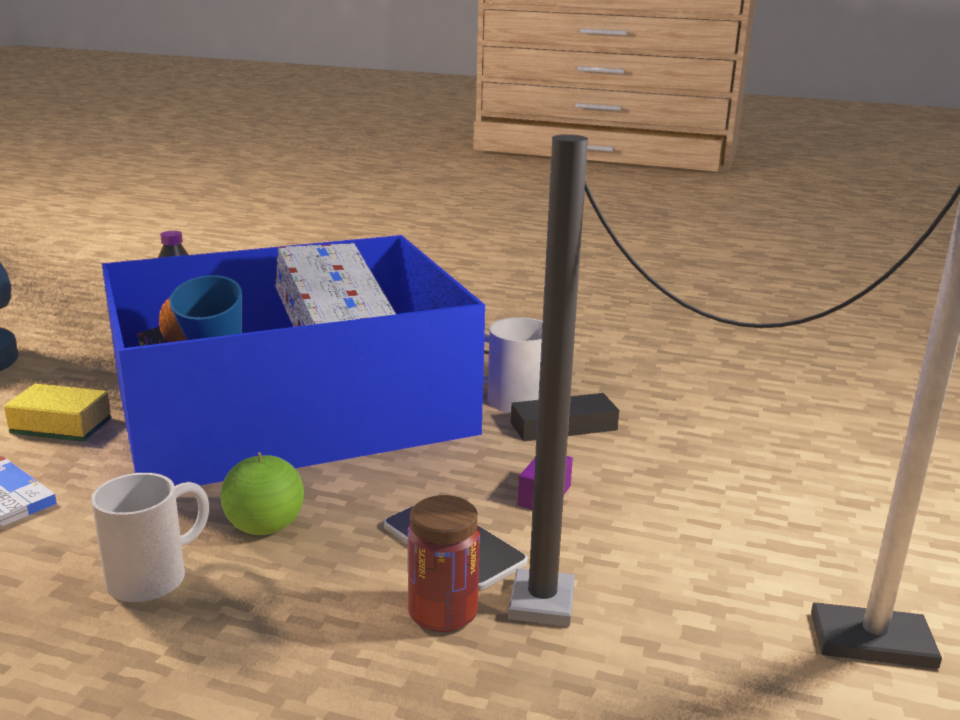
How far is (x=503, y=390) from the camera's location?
1.22 m

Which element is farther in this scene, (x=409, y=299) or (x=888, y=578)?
(x=409, y=299)

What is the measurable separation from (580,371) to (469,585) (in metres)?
0.58

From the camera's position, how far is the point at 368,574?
0.91 metres

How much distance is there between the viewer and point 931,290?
67.48 inches

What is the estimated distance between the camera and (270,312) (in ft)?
4.33

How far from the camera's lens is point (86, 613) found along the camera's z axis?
2.792ft

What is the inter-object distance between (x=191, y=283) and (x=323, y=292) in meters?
0.15

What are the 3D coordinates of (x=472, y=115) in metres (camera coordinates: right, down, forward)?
(-0.026, -0.842, 3.299)

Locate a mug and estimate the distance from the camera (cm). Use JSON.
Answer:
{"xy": [143, 535], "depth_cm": 84.3}

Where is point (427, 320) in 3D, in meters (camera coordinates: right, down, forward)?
(-0.059, -0.045, 1.085)

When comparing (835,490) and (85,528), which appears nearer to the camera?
(85,528)

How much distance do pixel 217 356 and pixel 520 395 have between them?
393 mm

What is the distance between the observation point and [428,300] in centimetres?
127.4

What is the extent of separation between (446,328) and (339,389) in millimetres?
140

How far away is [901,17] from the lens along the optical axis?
3.66 m

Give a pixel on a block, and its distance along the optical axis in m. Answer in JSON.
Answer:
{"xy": [581, 416], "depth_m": 1.171}

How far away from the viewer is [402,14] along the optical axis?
4.26 m

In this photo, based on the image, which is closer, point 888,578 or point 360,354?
point 888,578
